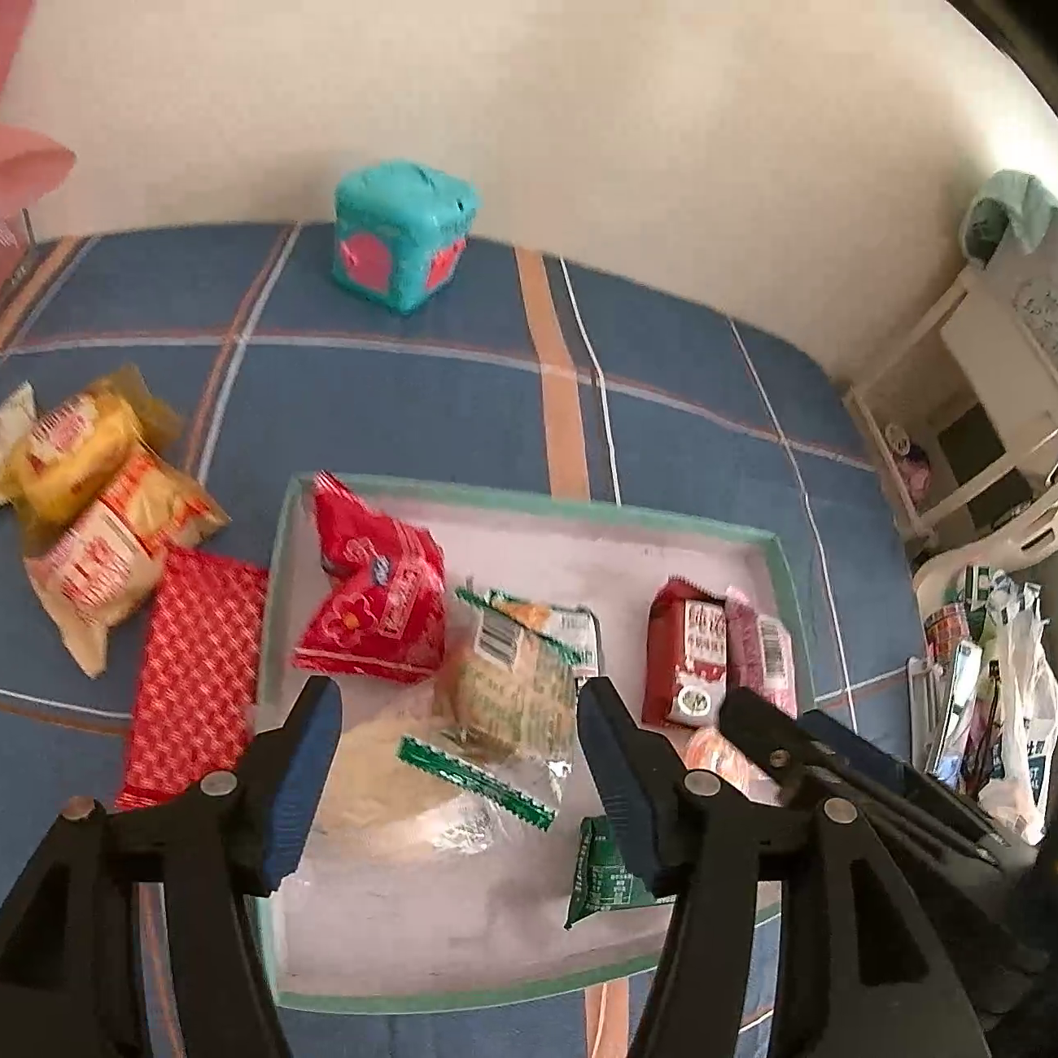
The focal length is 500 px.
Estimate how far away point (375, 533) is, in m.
0.194
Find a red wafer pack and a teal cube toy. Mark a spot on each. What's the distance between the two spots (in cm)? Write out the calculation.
Red wafer pack: at (378, 622), depth ≈ 18.4 cm
Teal cube toy: at (406, 218), depth ≈ 24.3 cm
Difference in the image plane ≈ 22.4 cm
Depth difference = 24.3 − 18.4 = 5.9 cm
Distance = √(difference in the image plane² + depth difference²) = √(22.4² + 5.9²) = 23.2 cm
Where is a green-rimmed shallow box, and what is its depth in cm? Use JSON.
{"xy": [438, 931], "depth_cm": 17.3}
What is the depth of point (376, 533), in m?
0.194
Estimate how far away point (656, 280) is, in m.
0.405
